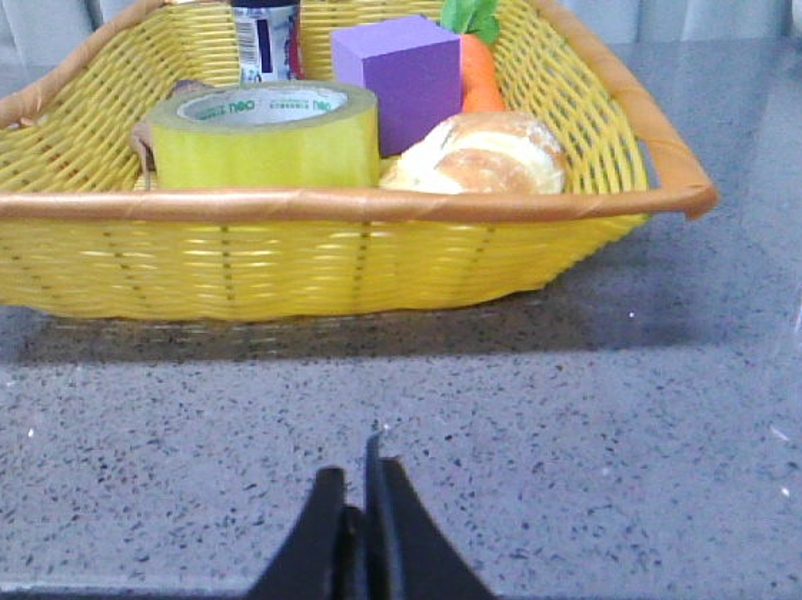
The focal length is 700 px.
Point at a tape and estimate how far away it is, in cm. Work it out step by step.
Position in the image: (268, 136)
Edge pixels: (150, 135), (378, 133)
Size in the image = sqrt((378 - 150)^2 + (135 - 133)^2) = 228 px
Physical size: about 10.4 cm
Distance = focal length * physical size / size in the image = 700 * 10.4 / 228 = 31.9 cm
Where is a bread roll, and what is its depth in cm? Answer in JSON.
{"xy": [481, 156], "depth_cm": 28.7}
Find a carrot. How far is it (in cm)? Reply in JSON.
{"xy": [479, 65], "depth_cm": 43.9}
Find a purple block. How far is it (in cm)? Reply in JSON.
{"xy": [395, 73], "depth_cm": 39.5}
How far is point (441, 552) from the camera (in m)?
0.085
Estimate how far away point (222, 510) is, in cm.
19.9
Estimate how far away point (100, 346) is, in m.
0.274
